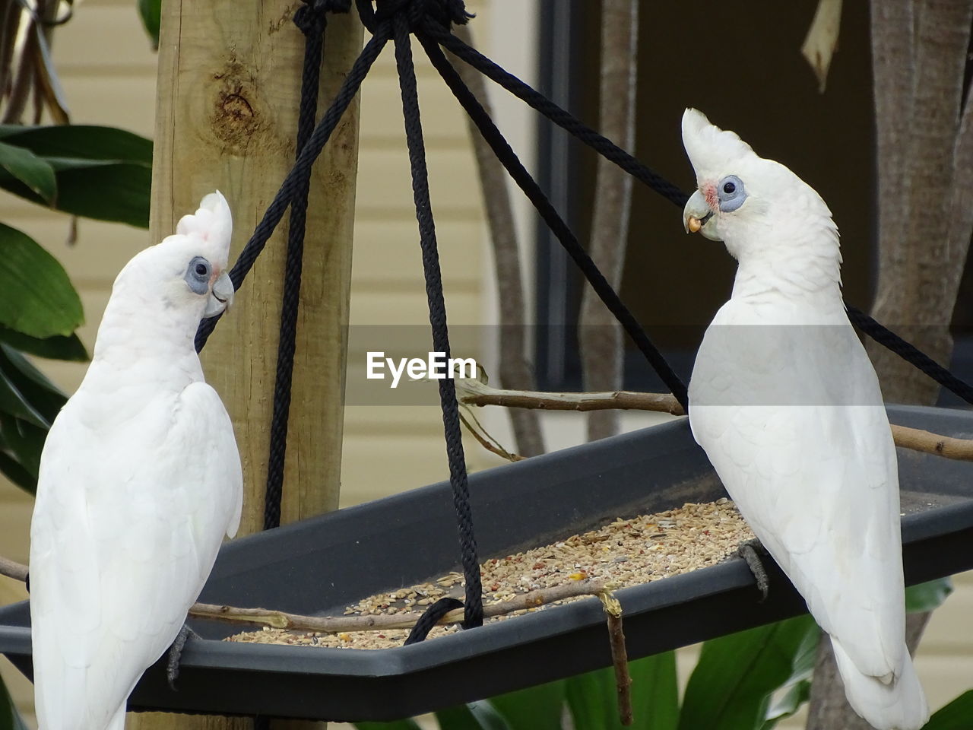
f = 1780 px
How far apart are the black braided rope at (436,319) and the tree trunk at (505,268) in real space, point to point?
667 millimeters

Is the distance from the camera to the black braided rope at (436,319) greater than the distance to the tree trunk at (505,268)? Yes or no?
no

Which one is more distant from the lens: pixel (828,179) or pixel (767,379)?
pixel (828,179)

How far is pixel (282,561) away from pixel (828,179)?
1073 millimeters

